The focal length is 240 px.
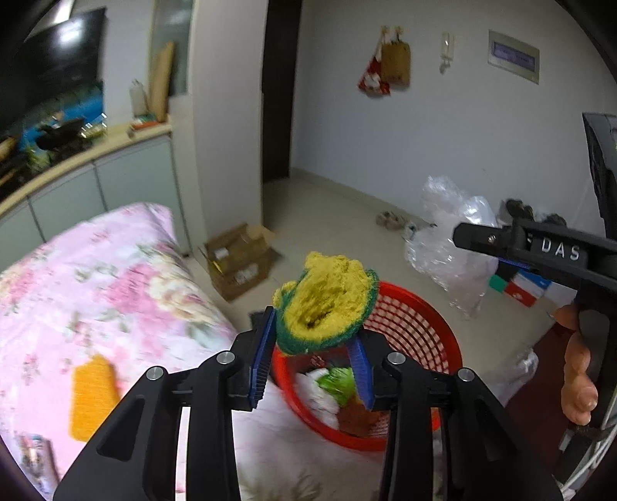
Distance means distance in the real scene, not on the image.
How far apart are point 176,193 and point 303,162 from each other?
4.940 ft

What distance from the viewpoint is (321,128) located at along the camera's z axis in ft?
6.300

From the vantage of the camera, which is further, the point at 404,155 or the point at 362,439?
the point at 404,155

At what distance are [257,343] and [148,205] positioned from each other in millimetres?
475

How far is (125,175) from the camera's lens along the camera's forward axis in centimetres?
75.9

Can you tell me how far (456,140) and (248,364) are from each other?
5.768 ft

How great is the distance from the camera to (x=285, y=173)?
234.0cm

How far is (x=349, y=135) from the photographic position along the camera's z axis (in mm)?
1778

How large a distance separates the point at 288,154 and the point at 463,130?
5.417ft

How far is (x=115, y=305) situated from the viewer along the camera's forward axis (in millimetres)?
194

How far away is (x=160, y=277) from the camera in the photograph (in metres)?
0.241

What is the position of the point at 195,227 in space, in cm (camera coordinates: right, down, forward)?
(-54.3, -14.1, 105.2)

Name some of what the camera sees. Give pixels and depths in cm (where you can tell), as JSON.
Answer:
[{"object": "floral bed", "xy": [96, 277]}, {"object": "orange cloth", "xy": [93, 397]}, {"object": "worn yellow-and-green sponge", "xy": [327, 304], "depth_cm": 9.2}, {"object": "red basket", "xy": [417, 312], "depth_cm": 27.7}]

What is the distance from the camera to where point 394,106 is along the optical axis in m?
1.408

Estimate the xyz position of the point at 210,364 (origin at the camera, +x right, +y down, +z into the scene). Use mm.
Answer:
(-32, 36, 68)

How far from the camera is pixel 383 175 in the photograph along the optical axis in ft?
5.815

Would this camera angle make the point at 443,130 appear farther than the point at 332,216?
No

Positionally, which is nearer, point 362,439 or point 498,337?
point 362,439
